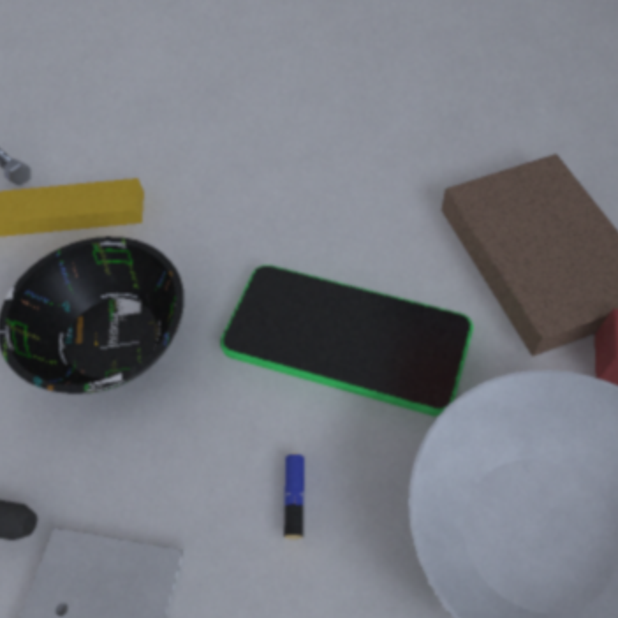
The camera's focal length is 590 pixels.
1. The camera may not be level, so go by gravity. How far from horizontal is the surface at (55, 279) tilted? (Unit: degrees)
60°
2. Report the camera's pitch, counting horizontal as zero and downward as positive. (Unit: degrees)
56°
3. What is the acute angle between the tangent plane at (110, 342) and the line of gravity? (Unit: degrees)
90°
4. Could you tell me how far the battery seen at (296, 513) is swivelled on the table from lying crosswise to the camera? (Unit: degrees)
90°
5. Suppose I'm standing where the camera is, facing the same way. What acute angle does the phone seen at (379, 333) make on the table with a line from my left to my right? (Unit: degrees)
20°
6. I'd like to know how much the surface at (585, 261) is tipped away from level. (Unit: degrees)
0°
